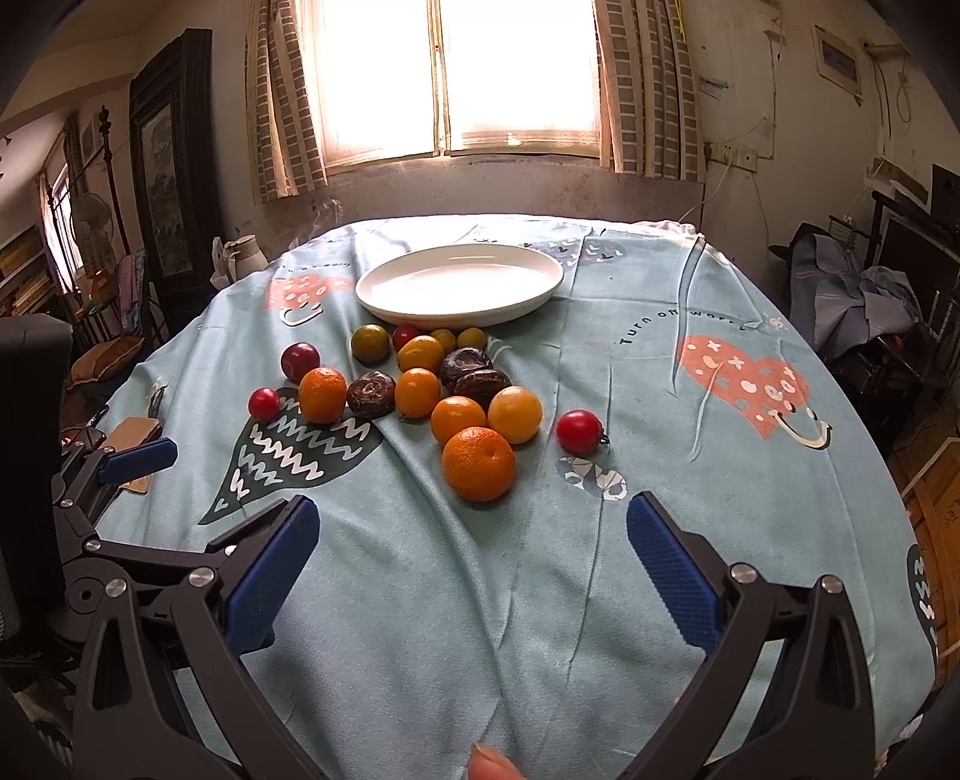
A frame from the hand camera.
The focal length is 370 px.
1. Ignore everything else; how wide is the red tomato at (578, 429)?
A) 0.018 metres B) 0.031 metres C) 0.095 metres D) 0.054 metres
B
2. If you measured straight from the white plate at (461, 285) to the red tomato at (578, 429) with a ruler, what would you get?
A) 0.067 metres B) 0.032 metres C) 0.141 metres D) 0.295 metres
D
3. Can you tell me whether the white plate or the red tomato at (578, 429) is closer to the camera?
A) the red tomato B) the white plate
A
